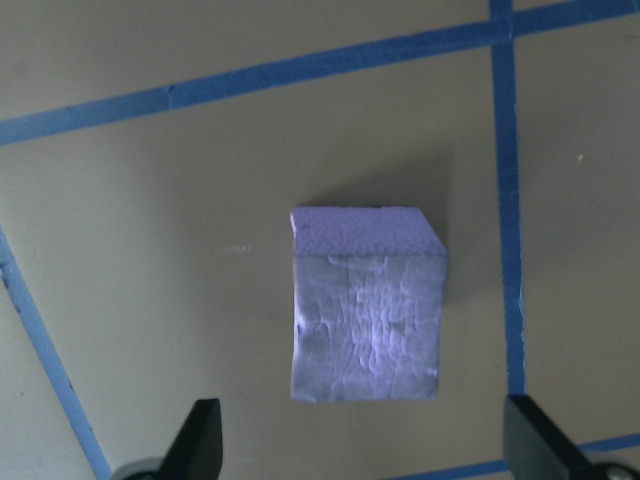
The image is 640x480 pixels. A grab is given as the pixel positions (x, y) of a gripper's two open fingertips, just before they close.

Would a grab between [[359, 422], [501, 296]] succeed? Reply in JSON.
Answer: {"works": false, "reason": "slips"}

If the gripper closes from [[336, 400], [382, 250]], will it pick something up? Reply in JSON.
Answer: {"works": false, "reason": "finger_hits_object"}

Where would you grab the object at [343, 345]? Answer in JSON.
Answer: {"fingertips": [[267, 296], [447, 293]]}

